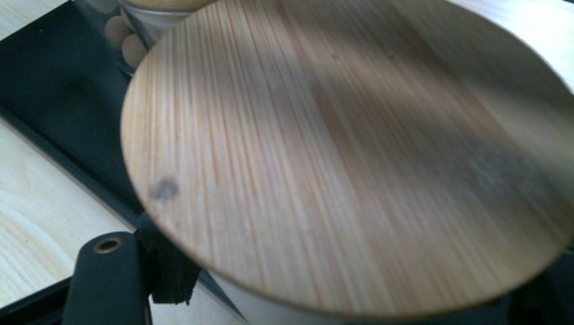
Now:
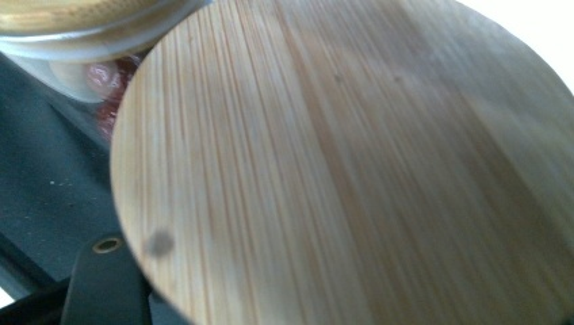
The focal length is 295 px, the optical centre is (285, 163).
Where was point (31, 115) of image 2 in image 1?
[113, 84]
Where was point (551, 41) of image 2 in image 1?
[542, 37]
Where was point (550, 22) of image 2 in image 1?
[543, 21]
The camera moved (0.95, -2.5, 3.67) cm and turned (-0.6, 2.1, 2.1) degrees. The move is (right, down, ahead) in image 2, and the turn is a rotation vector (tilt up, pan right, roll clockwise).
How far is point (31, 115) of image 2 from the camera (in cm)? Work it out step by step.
Same point in image 1: (113, 84)
Lens distortion: small
Corrected for the turn = (113, 84) rotated by (0.6, -2.1, -2.1) degrees = (95, 86)
Disparity in x = 95 - 31 = 64 px
Pixels from centre = 95 - 285 = -190 px
Depth = (focal length * move right - pixels from centre * move ahead) / disparity = (295 * 0.95 - (-190) * 3.67) / 64 = (280.25 - (-697.3)) / 64 = 977.55 / 64 = 15.3 cm
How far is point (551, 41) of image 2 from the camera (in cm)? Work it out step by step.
Same point in image 1: (542, 37)
Lens distortion: small
Corrected for the turn = (542, 37) rotated by (0.6, -2.1, -2.1) degrees = (520, 28)
Disparity in x = 520 - 551 = -31 px
Pixels from centre = 520 - 285 = 235 px
Depth = (focal length * move right - pixels from centre * move ahead) / disparity = (295 * 0.95 - 235 * 3.67) / (-31) = (280.25 - 862.45) / (-31) = -582.2 / (-31) = 18.8 cm
